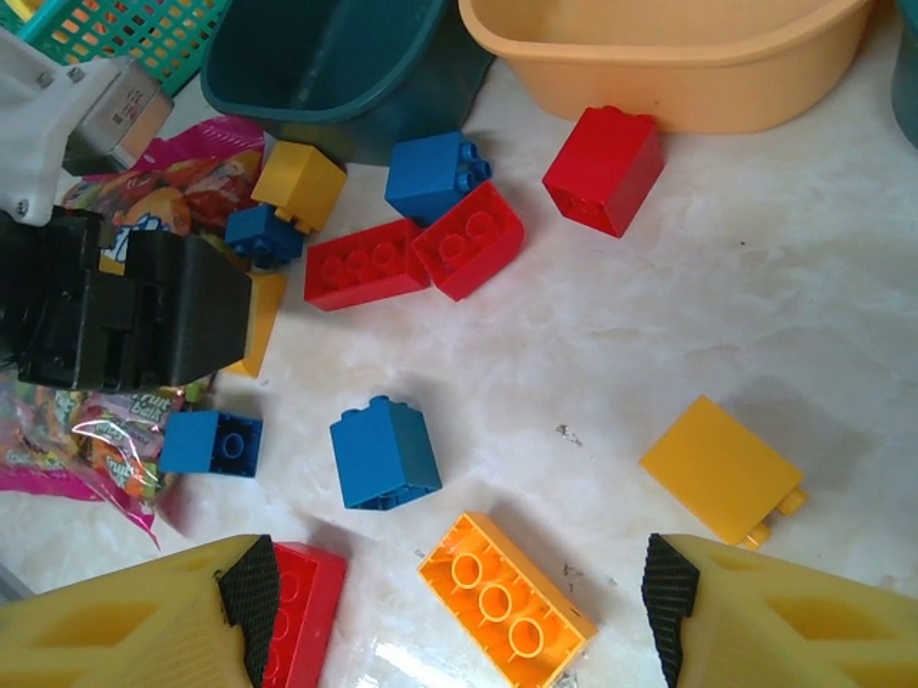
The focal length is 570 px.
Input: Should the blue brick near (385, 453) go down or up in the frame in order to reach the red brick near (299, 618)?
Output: down
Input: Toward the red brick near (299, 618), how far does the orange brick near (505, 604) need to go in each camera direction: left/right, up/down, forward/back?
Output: left by 87 mm, then down by 21 mm, then forward by 32 mm
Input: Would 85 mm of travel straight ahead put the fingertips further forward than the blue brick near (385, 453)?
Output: nope
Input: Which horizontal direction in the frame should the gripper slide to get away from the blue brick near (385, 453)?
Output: right
